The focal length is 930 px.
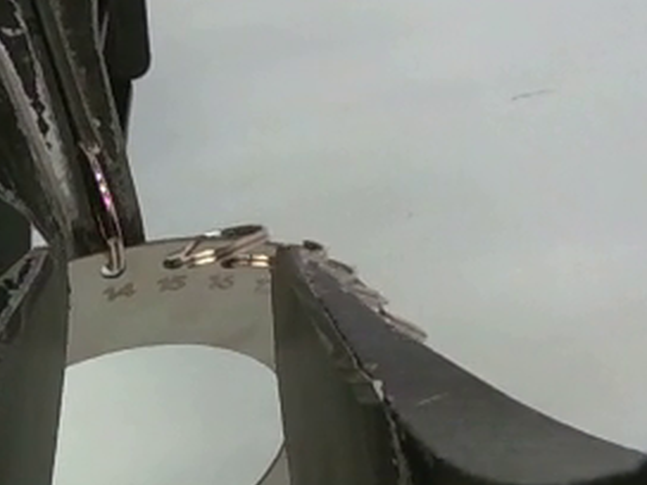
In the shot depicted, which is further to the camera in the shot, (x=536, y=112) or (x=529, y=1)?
(x=529, y=1)

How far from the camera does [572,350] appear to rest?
1.560ft

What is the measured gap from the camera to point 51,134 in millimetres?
157

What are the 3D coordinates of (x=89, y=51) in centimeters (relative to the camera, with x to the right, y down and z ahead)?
(-4.2, -3.5, 16.2)

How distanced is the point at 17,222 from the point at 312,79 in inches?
8.25

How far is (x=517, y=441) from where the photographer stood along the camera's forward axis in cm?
7.8

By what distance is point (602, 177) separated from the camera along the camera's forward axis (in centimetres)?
54.6

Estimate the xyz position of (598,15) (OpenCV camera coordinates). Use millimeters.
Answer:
(180, -151, 638)

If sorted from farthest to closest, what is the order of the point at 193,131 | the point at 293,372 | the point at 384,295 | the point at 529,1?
the point at 529,1
the point at 193,131
the point at 384,295
the point at 293,372

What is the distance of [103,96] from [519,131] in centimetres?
44.1

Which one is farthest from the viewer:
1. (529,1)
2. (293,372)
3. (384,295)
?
(529,1)

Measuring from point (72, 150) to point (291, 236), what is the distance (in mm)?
367

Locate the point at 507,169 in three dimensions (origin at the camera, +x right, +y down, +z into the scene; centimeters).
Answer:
(10.3, -4.2, 55.2)

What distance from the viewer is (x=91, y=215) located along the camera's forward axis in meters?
0.157

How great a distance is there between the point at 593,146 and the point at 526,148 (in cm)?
3.7

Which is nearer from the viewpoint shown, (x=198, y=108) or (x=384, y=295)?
(x=384, y=295)

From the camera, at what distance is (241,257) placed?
0.548 feet

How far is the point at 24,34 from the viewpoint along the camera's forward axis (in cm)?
15.9

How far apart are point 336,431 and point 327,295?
0.096 feet

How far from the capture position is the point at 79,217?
15.6 centimetres

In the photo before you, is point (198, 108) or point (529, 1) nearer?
point (198, 108)

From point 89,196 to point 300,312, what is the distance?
0.057 m

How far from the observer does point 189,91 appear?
60.3 centimetres
